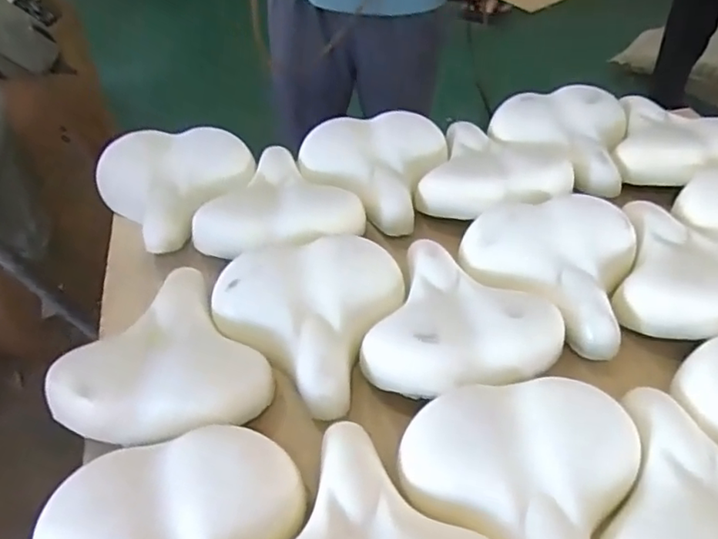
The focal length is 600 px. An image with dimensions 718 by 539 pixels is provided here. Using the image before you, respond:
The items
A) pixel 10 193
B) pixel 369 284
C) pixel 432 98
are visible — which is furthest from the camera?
pixel 432 98

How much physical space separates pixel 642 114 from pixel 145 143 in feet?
2.77

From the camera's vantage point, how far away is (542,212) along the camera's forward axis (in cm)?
84.0

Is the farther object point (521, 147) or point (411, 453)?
point (521, 147)

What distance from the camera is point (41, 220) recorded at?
145.9 cm

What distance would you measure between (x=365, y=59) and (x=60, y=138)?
78.9 centimetres

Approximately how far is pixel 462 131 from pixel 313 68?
20.03 inches

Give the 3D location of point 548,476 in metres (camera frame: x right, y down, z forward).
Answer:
(0.183, 0.201, 0.585)

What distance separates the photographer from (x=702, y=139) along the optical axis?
95.1 centimetres

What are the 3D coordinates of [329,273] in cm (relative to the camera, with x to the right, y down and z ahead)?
(-3.7, 0.5, 75.5)

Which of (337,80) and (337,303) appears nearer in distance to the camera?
(337,303)

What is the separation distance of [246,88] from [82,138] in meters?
0.53

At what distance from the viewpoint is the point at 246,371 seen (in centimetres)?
70.2

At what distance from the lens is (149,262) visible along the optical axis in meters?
0.92

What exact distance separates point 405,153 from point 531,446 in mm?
566

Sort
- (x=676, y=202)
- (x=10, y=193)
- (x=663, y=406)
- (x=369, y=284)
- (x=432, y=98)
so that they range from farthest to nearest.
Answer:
1. (x=432, y=98)
2. (x=10, y=193)
3. (x=676, y=202)
4. (x=369, y=284)
5. (x=663, y=406)

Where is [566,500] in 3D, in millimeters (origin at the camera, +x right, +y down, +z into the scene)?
(198, 220, 575)

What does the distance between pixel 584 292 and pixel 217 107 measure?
4.649 feet

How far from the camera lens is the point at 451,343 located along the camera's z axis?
680 millimetres

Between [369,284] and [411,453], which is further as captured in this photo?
[369,284]

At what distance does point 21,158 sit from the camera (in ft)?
4.42

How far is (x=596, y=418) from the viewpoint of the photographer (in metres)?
0.62

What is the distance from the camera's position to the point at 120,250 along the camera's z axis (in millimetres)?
921
